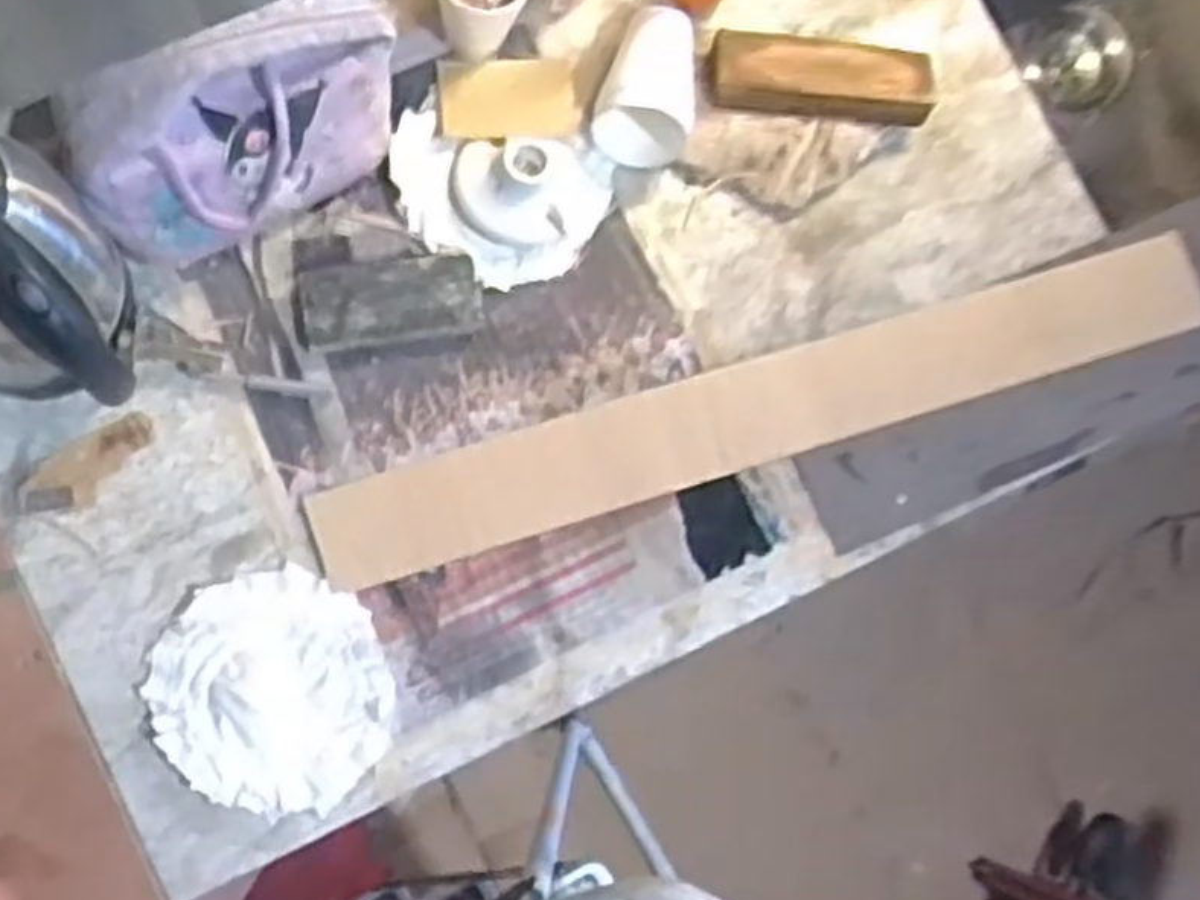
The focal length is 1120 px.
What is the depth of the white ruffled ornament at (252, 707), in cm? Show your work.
Opposite edges: (138, 692), (396, 692)
Real size ≈ 19.7 cm
Apparent size = 396 − 138 = 258 px
Depth = focal length × real size / apparent size = 1120 × 19.7 / 258 = 85.5 cm
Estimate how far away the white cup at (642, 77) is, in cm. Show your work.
Opposite edges: (684, 13), (616, 164)
Real size ≈ 13.1 cm
Apparent size = √((684 − 616)² + (164 − 13)²) = 166 px
Depth = focal length × real size / apparent size = 1120 × 13.1 / 166 = 88.4 cm
